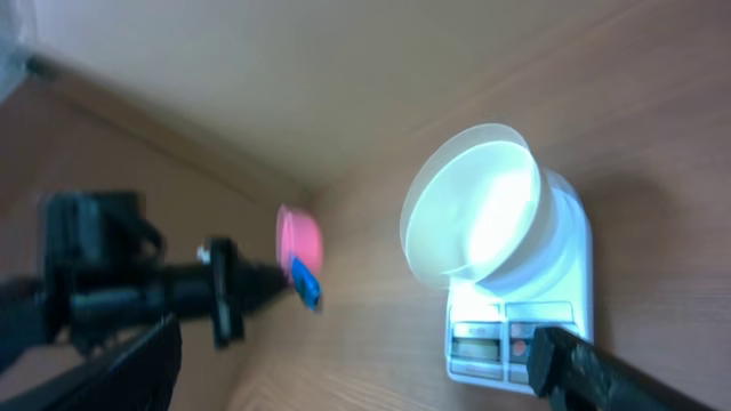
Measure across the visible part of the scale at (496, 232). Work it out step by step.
Physical span ≈ 16.3 cm
Opposite edges: (429, 286), (590, 228)
Span in the image = √((590 − 429)² + (286 − 228)²) = 171 px
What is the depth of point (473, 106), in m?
0.654
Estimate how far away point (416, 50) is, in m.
0.622
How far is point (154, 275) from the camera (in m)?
0.324
